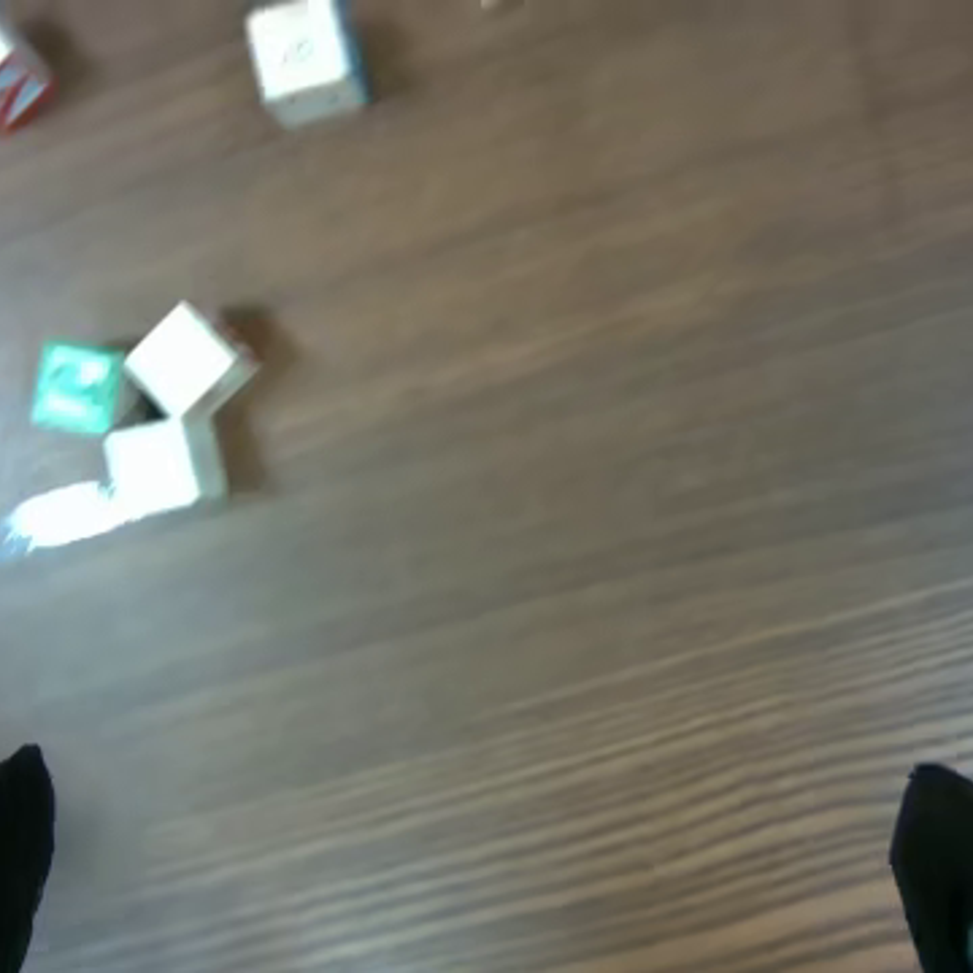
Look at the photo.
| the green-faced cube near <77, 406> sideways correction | left 144 mm |
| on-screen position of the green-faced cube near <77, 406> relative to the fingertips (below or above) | above |
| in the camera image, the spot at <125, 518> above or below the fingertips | above |
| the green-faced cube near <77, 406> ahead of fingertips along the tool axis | 225 mm |
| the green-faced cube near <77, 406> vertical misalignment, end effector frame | down 34 mm |
